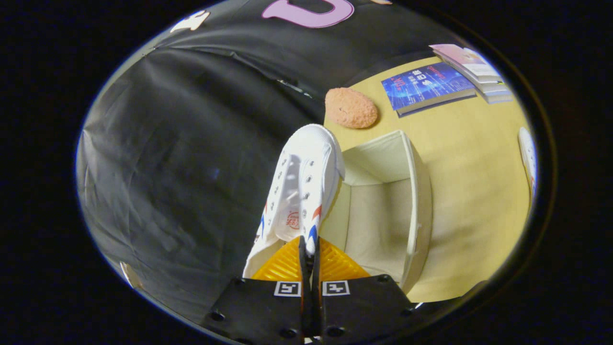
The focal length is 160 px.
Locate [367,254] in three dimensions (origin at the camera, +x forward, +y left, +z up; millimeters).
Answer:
(276, -119, -180)

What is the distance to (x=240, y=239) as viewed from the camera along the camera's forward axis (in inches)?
17.90

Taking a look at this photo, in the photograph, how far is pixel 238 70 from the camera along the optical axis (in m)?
0.481

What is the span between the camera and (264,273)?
0.081 meters

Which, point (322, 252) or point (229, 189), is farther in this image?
point (229, 189)

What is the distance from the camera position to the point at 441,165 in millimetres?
227

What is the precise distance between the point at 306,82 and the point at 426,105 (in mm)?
575

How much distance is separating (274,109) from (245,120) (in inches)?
5.62

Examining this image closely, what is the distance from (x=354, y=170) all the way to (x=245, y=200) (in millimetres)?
376

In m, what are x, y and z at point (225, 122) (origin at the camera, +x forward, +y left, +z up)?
(0.464, 0.295, 0.225)

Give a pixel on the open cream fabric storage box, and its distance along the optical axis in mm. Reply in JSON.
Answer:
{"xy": [415, 191], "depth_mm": 118}

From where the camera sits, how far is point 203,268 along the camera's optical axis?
1.162ft

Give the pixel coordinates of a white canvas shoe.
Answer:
(304, 179)

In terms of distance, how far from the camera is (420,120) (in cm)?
28.2

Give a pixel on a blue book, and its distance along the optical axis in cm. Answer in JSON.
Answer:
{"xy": [423, 86], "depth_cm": 24.4}

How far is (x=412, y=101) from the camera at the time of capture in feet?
0.883

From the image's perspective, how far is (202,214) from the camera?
1.295ft

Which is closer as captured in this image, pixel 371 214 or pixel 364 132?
pixel 371 214

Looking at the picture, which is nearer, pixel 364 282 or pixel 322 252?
pixel 364 282

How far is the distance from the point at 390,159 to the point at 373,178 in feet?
0.286
